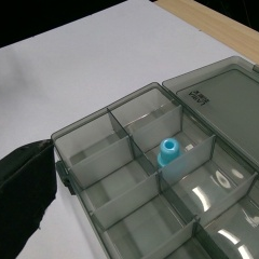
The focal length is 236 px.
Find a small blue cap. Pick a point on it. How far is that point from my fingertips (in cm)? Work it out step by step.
Where the fingertips would meet: at (165, 143), depth: about 11.2 cm
Small blue cap: at (170, 151), depth: about 21.1 cm
Ahead = object depth - fingertip depth = 21.1 - 11.2 = 9.9 cm
Right of the fingertips: about 1.2 cm
Down from the fingertips: about 1.3 cm
Total distance = sqrt(ahead^2 + right^2 + down^2) = sqrt(9.9^2 + 1.2^2 + 1.3^2) = 10.1 cm
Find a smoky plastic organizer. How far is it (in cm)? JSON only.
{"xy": [134, 194], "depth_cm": 19.6}
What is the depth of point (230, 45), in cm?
40.0
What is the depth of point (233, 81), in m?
0.300
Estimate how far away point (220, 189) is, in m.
0.222
